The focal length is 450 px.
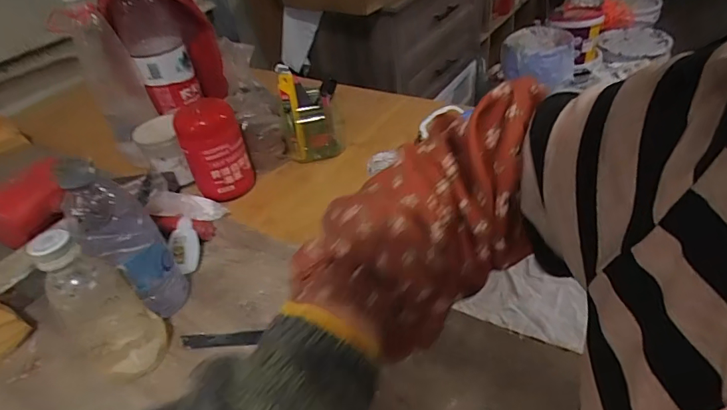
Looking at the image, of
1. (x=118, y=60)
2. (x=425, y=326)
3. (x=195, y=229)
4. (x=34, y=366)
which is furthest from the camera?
(x=118, y=60)

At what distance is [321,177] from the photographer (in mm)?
690

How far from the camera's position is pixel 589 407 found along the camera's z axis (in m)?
0.217

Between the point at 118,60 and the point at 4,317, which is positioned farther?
the point at 118,60

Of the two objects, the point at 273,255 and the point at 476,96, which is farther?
the point at 476,96

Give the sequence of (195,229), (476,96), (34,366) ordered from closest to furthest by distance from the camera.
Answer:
(34,366)
(195,229)
(476,96)

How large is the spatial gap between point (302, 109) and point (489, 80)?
165.5 centimetres

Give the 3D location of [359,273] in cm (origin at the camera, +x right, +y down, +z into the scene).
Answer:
(-0.2, 3.5, 23.0)

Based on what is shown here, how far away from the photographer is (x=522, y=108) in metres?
0.252

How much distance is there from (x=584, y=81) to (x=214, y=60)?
1.679 metres

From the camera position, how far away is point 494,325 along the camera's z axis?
449 millimetres

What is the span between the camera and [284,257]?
54.6cm

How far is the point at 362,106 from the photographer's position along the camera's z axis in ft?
2.706

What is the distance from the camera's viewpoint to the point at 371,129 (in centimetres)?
83.3

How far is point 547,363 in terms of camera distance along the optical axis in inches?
16.04

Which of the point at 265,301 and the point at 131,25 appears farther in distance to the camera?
the point at 131,25

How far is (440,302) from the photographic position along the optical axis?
9.83 inches

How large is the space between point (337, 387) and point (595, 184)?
0.156 metres

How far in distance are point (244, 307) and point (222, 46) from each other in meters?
0.551

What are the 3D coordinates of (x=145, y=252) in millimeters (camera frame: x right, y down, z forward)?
(-218, 48, 451)

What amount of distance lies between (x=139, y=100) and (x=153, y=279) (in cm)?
44.3

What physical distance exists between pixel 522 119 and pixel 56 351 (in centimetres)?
52.0

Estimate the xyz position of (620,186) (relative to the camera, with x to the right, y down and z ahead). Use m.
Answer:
(0.122, -0.009, 0.213)
